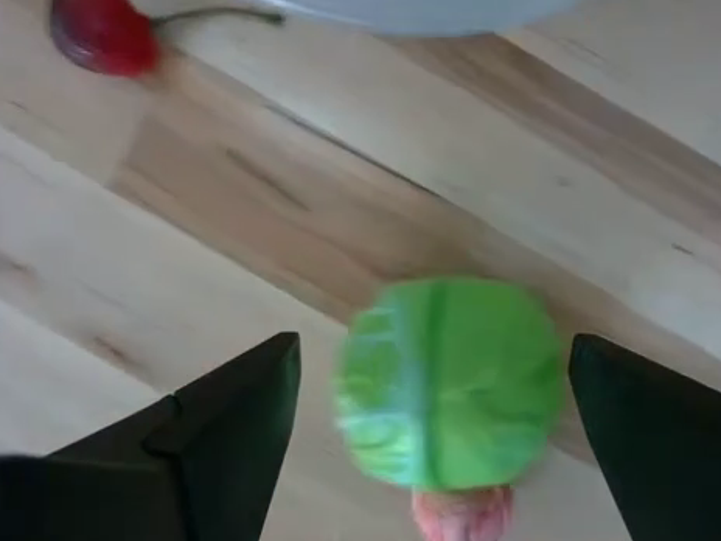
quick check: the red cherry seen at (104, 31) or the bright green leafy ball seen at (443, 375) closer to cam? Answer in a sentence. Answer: I'd say the bright green leafy ball.
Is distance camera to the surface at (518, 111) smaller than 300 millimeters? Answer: yes
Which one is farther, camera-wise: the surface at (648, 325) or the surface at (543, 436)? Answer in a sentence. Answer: The surface at (648, 325) is farther.
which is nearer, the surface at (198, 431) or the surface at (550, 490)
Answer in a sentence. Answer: The surface at (198, 431) is closest.
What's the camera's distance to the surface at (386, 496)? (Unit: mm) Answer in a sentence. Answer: The surface at (386, 496) sits about 141 millimeters away.
